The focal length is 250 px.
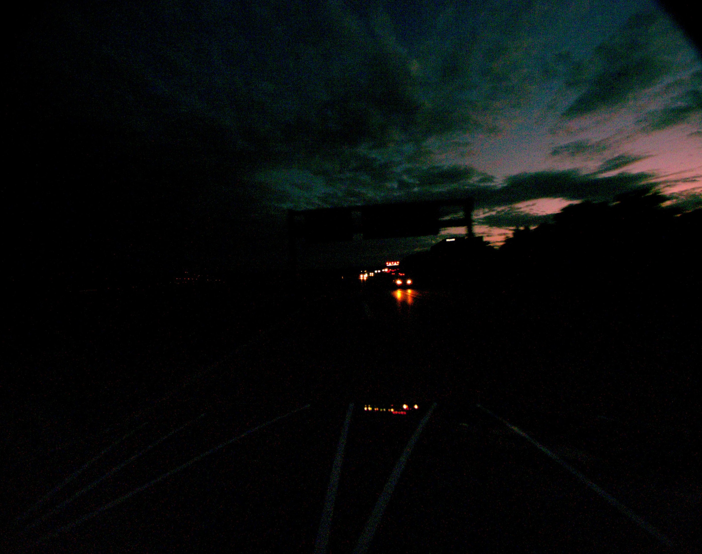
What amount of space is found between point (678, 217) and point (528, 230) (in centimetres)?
2684

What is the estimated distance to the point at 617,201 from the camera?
116 ft

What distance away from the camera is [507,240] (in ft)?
203

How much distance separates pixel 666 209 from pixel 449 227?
27.4m

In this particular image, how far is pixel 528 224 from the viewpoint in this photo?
184ft

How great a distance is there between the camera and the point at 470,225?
2856cm

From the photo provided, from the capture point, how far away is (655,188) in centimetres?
3337

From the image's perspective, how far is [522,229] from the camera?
61178 millimetres

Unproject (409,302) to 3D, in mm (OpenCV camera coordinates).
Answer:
(3448, 1379, 14797)

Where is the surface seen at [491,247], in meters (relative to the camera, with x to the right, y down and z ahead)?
(42.47, -9.92, 75.06)

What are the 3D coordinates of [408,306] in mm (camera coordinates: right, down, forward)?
(2988, 1423, 13106)

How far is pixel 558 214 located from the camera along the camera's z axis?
44.4 meters

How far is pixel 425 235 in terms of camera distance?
96.9ft

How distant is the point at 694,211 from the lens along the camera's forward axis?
29.6m

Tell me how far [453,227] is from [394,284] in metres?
10.2
